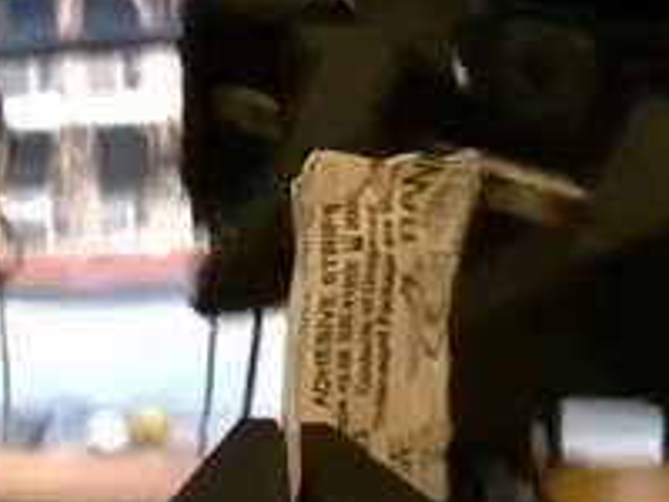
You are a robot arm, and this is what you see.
From where this photo was taken, how far away is the surface at (132, 496)? Answer: 69.7 cm
From the camera's viewpoint, is the surface at (45, 92) closer in than the surface at (215, 212)? (Y/N) Answer: N
what is distance of the surface at (31, 423) to the camera Answer: 257.5 cm
From the camera's point of view, which is nearer: the surface at (593, 426) or the surface at (252, 11)? Answer: The surface at (252, 11)
Between the surface at (45, 92) and the surface at (215, 212), what's the distance? Answer: 306.4 cm
